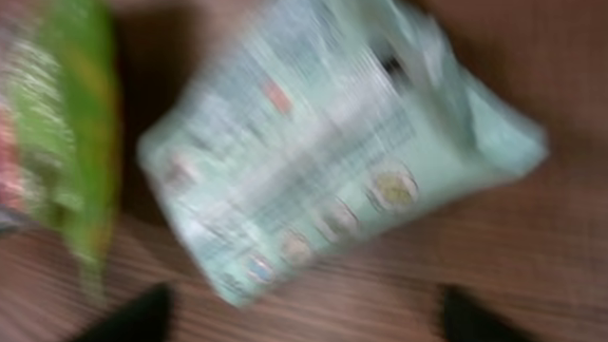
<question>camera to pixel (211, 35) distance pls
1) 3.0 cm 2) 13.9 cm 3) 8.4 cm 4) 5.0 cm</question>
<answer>2</answer>
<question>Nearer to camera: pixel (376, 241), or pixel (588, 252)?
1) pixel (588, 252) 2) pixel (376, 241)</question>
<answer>1</answer>
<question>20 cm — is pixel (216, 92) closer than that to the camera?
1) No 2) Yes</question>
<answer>2</answer>
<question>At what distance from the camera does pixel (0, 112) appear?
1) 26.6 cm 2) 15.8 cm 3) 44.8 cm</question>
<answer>2</answer>
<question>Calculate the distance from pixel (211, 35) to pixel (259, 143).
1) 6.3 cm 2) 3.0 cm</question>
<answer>1</answer>
